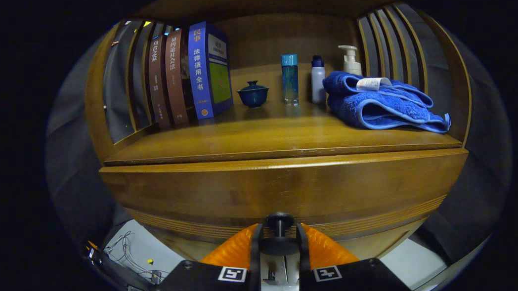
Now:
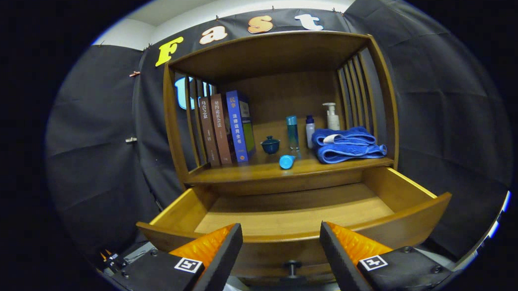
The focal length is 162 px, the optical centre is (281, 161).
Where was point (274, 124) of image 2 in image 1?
[262, 68]
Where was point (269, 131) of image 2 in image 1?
[253, 76]
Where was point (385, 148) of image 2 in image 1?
[450, 121]
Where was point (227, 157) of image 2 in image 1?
[181, 113]
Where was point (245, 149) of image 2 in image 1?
[210, 100]
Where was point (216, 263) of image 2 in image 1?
on the gripper
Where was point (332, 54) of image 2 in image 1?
out of view
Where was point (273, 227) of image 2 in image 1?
hidden
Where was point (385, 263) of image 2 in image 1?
on the gripper
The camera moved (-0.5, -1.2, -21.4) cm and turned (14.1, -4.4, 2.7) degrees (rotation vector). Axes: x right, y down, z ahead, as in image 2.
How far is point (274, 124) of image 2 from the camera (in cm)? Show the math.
In image 1: (262, 68)
Lens distortion: too large to triangulate
Depth ≈ 64.5 cm
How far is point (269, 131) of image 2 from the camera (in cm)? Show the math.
In image 1: (253, 76)
Lens distortion: too large to triangulate
Depth ≈ 65.4 cm
